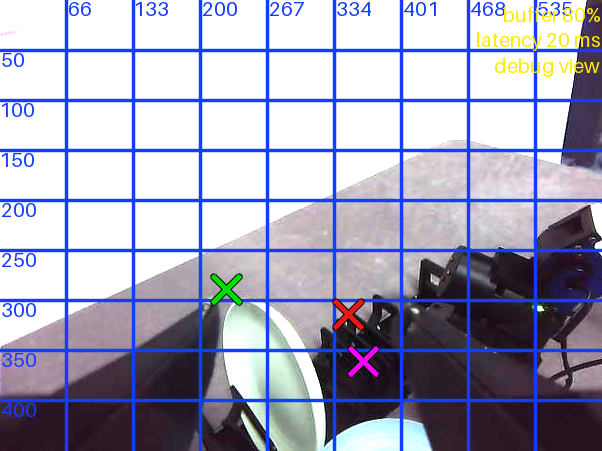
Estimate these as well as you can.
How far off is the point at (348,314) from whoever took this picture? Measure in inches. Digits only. 23.7
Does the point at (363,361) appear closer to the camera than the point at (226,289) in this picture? yep
